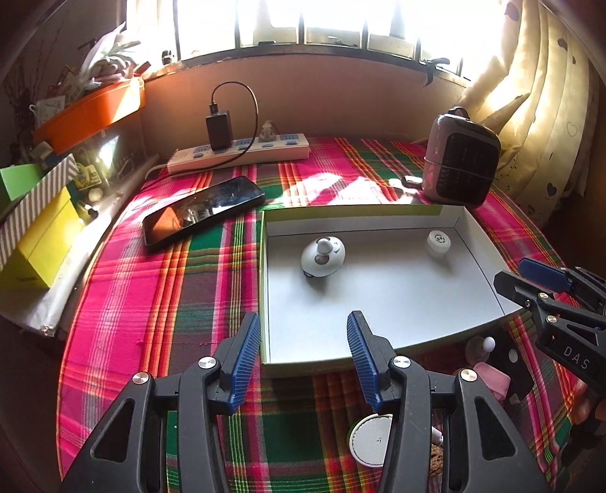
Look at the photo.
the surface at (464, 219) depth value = 234 millimeters.
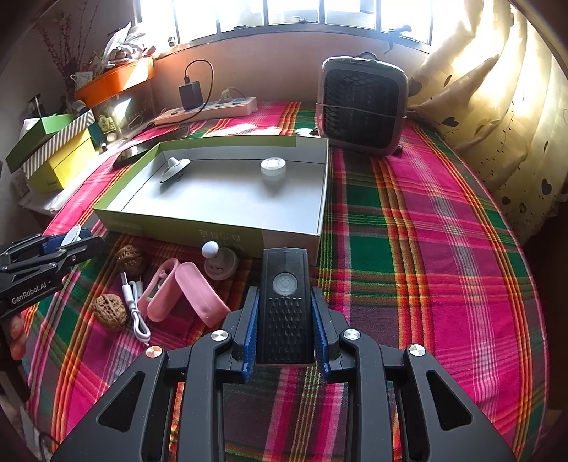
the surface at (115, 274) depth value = 163 millimeters.
